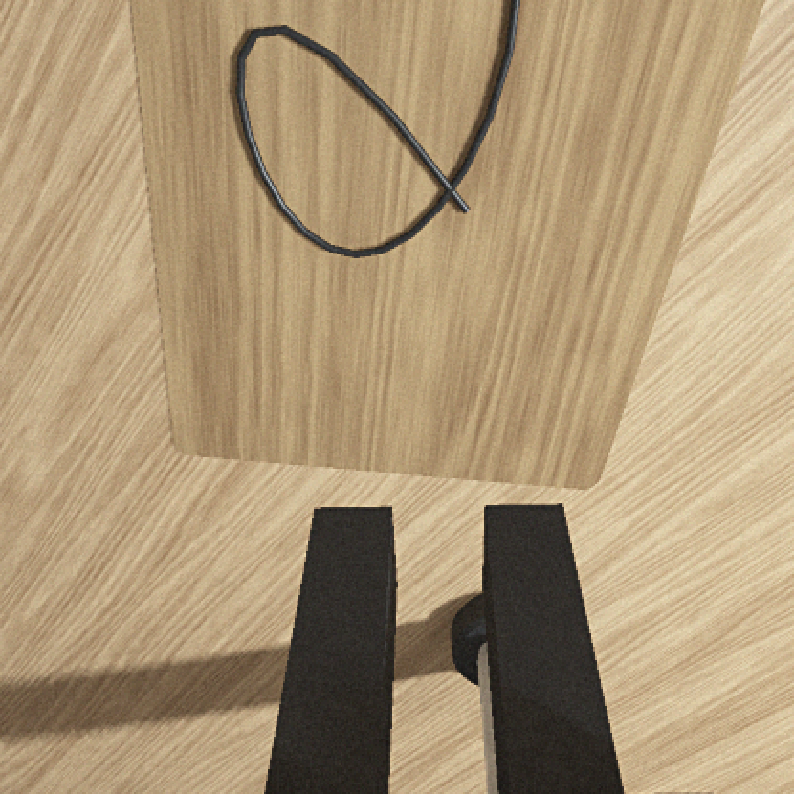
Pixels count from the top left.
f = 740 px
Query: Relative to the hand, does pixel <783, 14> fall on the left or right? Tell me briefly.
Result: Confirmed: right.
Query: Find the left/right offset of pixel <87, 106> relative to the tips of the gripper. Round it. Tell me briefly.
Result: That's 14 centimeters to the left.
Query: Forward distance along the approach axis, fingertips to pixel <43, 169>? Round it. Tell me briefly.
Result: 21 centimeters.
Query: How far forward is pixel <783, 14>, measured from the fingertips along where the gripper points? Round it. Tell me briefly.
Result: 22 centimeters or so.
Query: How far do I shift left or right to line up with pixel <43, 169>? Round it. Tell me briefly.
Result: 16 centimeters to the left, more or less.
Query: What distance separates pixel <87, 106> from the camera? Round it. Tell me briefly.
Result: Estimated at 30 centimeters.
